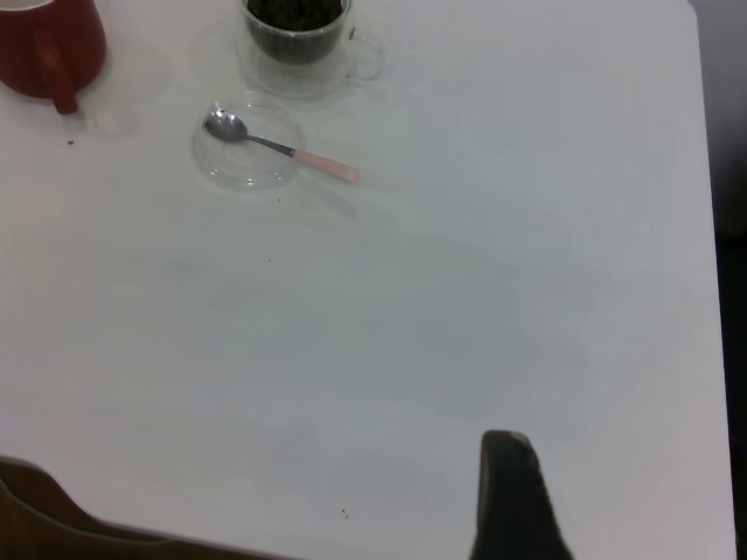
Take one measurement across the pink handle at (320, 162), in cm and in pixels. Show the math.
Physical span ~ 5.5 cm
Opposite edges: (296, 152), (358, 178)
Apparent span = sqrt((358 - 296)**2 + (178 - 152)**2) = 67 px
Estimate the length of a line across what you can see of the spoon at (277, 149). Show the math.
Physical span ~ 12.3 cm
Opposite edges: (207, 117), (346, 181)
Apparent span = sqrt((346 - 207)**2 + (181 - 117)**2) = 153 px
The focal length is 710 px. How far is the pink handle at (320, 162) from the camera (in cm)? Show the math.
Distance = focal length * physical span / apparent span = 710 * 5.5 / 67 = 58.3 cm
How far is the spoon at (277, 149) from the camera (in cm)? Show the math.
Distance = focal length * physical span / apparent span = 710 * 12.3 / 153 = 57.1 cm
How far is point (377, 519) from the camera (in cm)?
44.4
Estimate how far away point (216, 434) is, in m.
0.459
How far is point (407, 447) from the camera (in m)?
0.467
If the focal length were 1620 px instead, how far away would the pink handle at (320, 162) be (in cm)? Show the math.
Distance = focal length * physical span / apparent span = 1620 * 5.5 / 67 = 133.0 cm
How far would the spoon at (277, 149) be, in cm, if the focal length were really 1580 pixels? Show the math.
Distance = focal length * physical span / apparent span = 1580 * 12.3 / 153 = 127.0 cm
